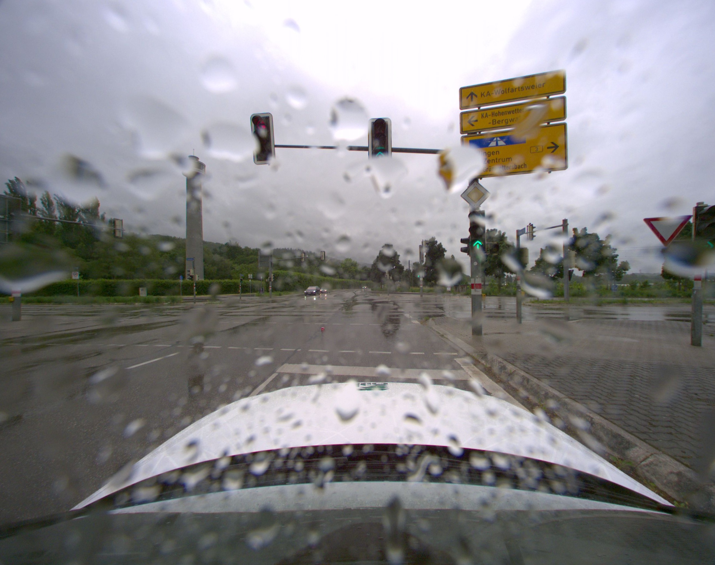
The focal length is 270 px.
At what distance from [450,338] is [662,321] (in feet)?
26.9

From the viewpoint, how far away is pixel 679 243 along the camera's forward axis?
1308 inches

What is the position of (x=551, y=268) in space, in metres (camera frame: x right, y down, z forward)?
(35.12, -2.31, 49.83)

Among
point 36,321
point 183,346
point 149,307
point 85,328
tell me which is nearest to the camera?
point 183,346

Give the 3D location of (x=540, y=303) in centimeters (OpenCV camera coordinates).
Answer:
(1146, 143, 1722)

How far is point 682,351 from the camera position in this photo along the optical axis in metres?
5.73

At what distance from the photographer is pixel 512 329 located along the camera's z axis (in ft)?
27.5

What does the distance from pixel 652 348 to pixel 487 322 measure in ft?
14.1

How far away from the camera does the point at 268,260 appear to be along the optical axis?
3928 centimetres

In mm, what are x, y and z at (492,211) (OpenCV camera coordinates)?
(3665, -1924, 7532)

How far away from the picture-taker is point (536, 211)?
729 cm

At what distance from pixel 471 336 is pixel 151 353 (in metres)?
7.95

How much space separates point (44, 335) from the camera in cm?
920

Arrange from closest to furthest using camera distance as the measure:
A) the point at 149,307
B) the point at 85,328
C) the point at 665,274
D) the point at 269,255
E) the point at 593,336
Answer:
1. the point at 593,336
2. the point at 85,328
3. the point at 149,307
4. the point at 269,255
5. the point at 665,274

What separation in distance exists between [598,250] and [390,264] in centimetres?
3142

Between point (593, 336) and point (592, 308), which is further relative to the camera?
point (592, 308)

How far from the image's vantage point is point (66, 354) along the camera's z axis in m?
6.20

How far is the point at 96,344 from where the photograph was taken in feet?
23.9

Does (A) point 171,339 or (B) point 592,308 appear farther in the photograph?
(B) point 592,308

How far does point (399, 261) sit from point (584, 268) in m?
29.1

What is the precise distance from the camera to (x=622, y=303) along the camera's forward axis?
53.8ft

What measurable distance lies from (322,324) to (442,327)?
419 cm
